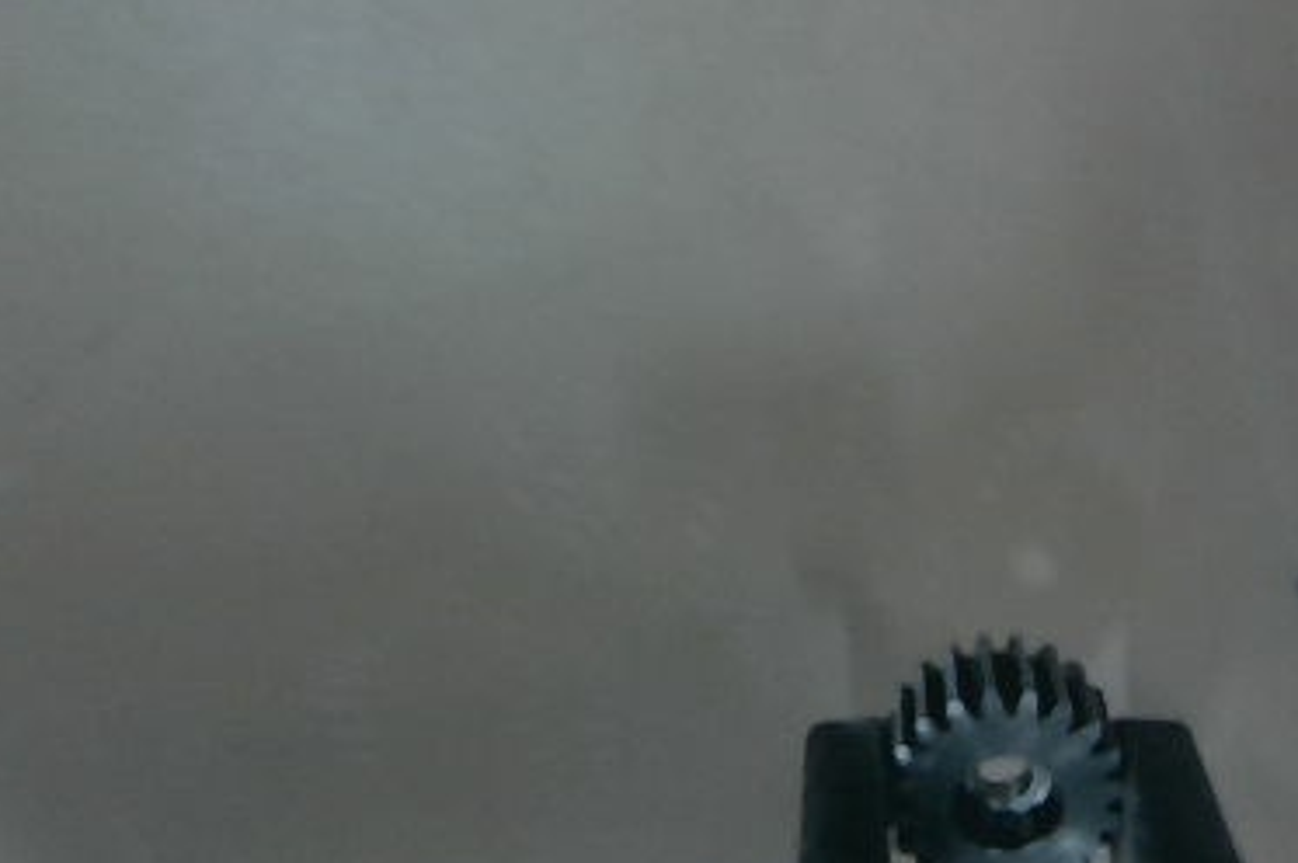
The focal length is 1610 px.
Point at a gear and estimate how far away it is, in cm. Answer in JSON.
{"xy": [1007, 749], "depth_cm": 14.3}
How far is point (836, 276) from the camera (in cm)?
15.9
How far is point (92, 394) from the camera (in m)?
0.159
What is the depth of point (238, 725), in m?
0.169
